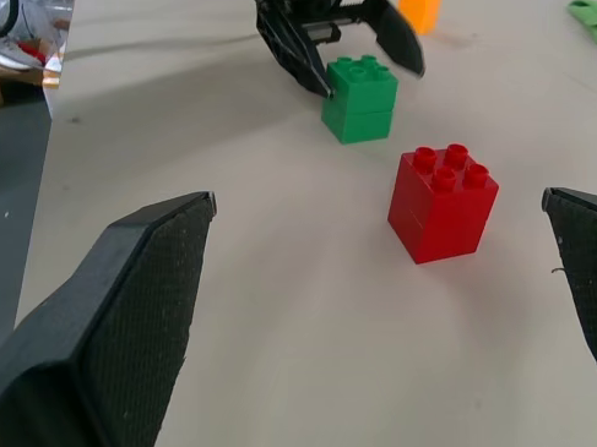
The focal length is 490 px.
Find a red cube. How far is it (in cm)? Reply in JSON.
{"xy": [444, 191], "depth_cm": 19.1}
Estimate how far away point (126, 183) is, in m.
0.23
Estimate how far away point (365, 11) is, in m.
0.34
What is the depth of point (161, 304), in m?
0.07
